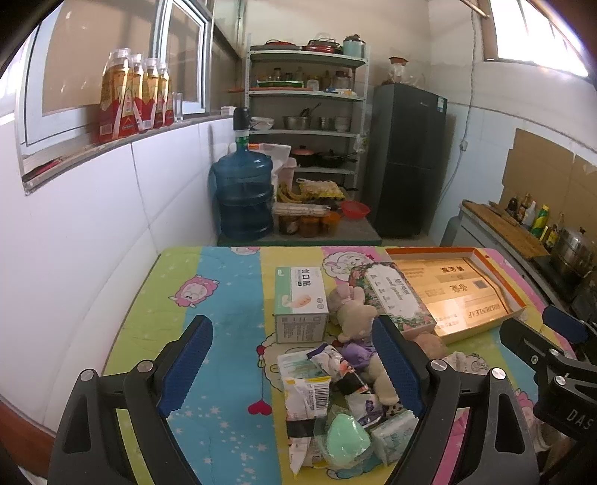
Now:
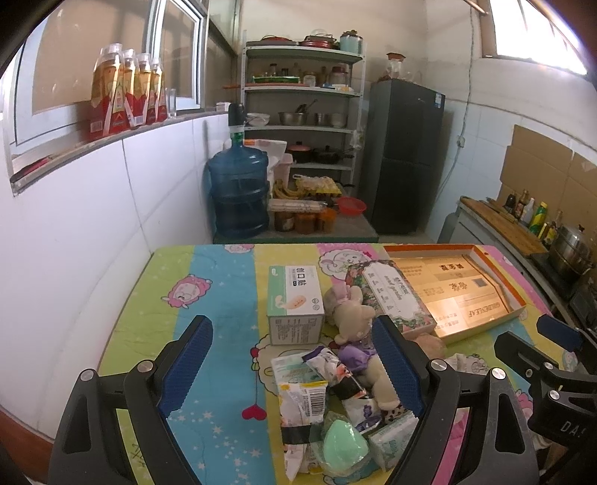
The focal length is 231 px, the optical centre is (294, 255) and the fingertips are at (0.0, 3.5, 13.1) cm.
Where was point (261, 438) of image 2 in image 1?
[267, 433]
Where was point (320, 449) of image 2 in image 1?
[324, 442]
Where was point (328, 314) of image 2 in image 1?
[332, 313]
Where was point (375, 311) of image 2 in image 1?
[376, 310]
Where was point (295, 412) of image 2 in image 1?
[300, 406]
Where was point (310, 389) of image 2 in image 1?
[315, 384]
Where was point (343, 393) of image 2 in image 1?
[346, 388]
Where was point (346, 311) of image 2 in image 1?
[349, 311]
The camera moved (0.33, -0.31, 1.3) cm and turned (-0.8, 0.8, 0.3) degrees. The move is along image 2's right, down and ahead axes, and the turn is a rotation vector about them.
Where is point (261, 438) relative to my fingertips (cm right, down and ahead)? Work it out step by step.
Same point in image 1: (267, 433)
Lens distortion: too large to triangulate
Estimated depth ≈ 19.0 cm
Right of the camera ≈ -3.6 cm
Down from the camera ≈ 19.9 cm
Offset = (right, down, depth) - fingertips = (-3.6, 19.9, 19.0) - (0.0, 3.5, 13.1) = (-3.6, 16.4, 5.9) cm
Would closing now pinch that exact spot? no
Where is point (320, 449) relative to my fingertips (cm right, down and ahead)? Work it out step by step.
Same point in image 1: (324, 442)
Lens distortion: too large to triangulate
Estimated depth ≈ 15.7 cm
Right of the camera ≈ 2.4 cm
Down from the camera ≈ 18.1 cm
Offset = (right, down, depth) - fingertips = (2.4, 18.1, 15.7) - (0.0, 3.5, 13.1) = (2.4, 14.6, 2.6) cm
Would closing now pinch that exact spot? no
